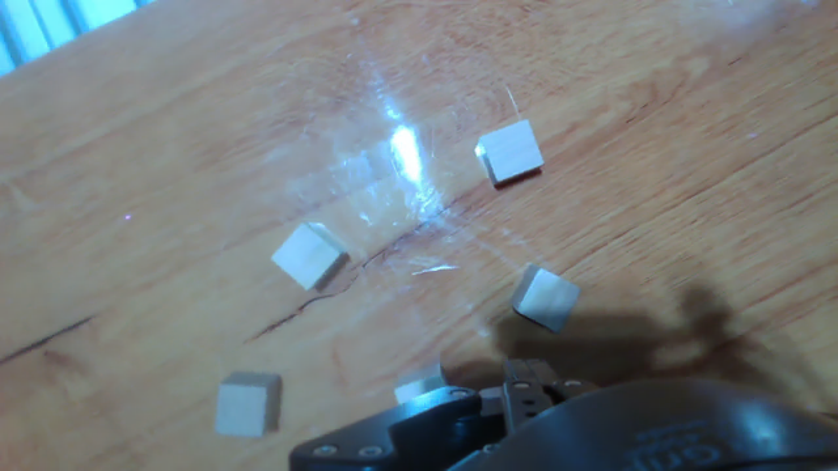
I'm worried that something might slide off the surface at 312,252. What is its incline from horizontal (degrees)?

Approx. 1°.

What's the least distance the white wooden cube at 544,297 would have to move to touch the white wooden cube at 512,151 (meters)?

Approx. 0.053 m.

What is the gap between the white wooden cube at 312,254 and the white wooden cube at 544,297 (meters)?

Approx. 0.103 m.

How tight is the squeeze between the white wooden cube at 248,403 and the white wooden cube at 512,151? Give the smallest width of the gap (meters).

Approx. 0.180 m.

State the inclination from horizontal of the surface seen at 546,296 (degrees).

Approx. 3°.

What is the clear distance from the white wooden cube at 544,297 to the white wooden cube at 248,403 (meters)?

Approx. 0.152 m.

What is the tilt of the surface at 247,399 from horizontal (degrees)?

Approx. 1°.

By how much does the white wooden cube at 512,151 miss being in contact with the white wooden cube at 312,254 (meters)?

Approx. 0.097 m.

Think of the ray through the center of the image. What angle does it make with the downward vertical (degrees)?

Approx. 2°.

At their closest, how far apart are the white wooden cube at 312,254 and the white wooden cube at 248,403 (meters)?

Approx. 0.061 m.

